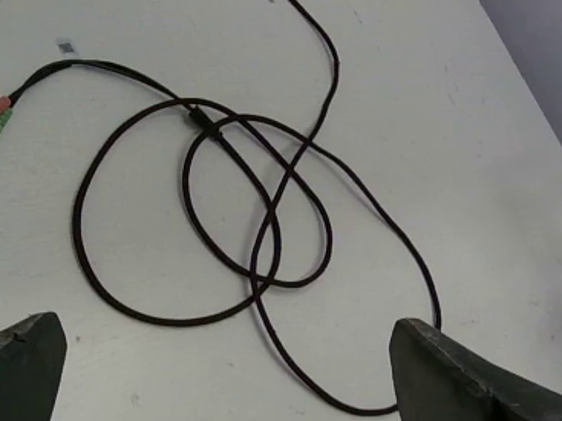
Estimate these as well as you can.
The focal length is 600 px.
- Pixel [287, 132] is how far from the camera? No need to be exact. Use a full sentence.
- Judging by eye, pixel [287, 132] is 48 centimeters from the camera.
- How far is pixel [527, 398] from me, looking through this camera? No need to be exact. Use a full sentence.
- The distance between the lens and pixel [527, 398] is 9 centimeters.
- What's the z-distance of pixel [228, 415] from the camera? No need to be exact. Use a full sentence.
- Pixel [228, 415] is at a depth of 34 centimeters.
- Next, the distance between pixel [527, 398] and pixel [357, 26]. No need to be exact. Use a full sentence.
- Going straight from pixel [527, 398] to pixel [357, 26] covers 57 centimeters.
- Are the camera and pixel [379, 156] less than 27 centimeters apart? True or false?
- False.
- Next: pixel [291, 351] or pixel [330, 115], which is closer to the camera? Use a full sentence.
- Of pixel [291, 351] and pixel [330, 115], the camera is closer to pixel [291, 351].
